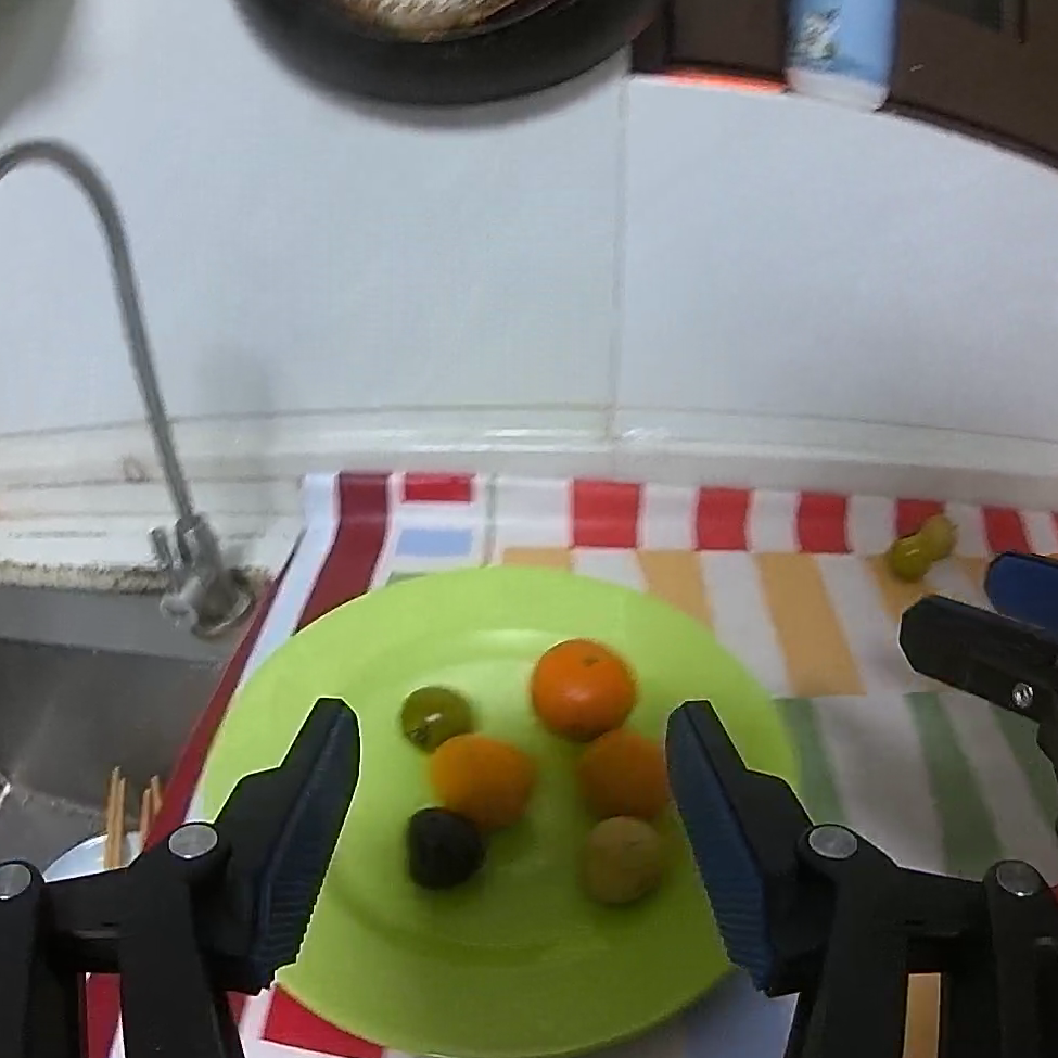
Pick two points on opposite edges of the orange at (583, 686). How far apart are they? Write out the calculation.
True size ~ 3.9 cm
Opposite edges: (534, 711), (627, 666)
Size in the image = sqrt((627 - 534)**2 + (711 - 666)**2) = 103 px
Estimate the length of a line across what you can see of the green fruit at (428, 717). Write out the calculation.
True size ~ 2.7 cm
Opposite edges: (402, 730), (466, 699)
Size in the image = sqrt((466 - 402)**2 + (730 - 699)**2) = 71 px
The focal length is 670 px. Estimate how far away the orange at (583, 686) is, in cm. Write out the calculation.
Distance = focal length * true size / size in the image = 670 * 3.9 / 103 = 25.4 cm
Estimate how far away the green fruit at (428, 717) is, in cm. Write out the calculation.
Distance = focal length * true size / size in the image = 670 * 2.7 / 71 = 25.5 cm
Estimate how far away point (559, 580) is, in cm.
31.6
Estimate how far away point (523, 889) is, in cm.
20.6
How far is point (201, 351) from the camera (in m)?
0.359
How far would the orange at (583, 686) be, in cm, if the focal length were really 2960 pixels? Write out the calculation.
Distance = focal length * true size / size in the image = 2960 * 3.9 / 103 = 112.1 cm
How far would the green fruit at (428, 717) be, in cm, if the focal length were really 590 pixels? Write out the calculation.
Distance = focal length * true size / size in the image = 590 * 2.7 / 71 = 22.4 cm
